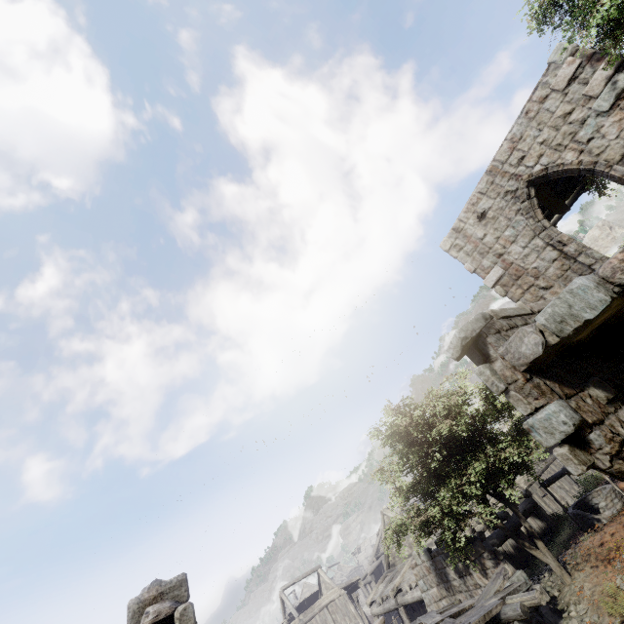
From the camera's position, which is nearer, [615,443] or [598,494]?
[615,443]

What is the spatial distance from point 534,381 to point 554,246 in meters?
6.21

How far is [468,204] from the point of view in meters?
10.6

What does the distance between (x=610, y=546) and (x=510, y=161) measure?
12.3m

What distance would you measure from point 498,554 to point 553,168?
12325 millimetres

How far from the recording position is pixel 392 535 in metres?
11.5

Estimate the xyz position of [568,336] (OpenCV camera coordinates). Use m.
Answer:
(3.37, 0.33, 4.09)

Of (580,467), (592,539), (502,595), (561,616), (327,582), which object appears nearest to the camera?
(580,467)

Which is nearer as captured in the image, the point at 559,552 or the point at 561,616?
the point at 561,616

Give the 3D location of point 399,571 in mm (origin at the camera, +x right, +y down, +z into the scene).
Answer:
(5860, 17450, 20953)

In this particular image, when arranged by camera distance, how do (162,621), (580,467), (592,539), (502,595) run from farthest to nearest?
1. (592,539)
2. (502,595)
3. (162,621)
4. (580,467)

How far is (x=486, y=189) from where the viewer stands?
1002 cm

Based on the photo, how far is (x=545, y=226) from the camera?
349 inches

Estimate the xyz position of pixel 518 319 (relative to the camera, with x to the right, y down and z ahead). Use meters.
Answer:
(3.73, 0.13, 5.64)

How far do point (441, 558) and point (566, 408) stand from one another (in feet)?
38.9

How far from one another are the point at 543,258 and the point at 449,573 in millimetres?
12062

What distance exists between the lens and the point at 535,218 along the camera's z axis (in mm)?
8961

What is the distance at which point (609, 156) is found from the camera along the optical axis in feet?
24.7

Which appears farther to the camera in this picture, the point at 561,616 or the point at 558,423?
the point at 561,616

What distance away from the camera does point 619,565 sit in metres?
9.07

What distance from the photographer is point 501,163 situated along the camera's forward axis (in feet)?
31.3

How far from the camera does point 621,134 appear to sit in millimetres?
7301

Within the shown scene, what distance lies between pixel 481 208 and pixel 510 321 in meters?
6.26
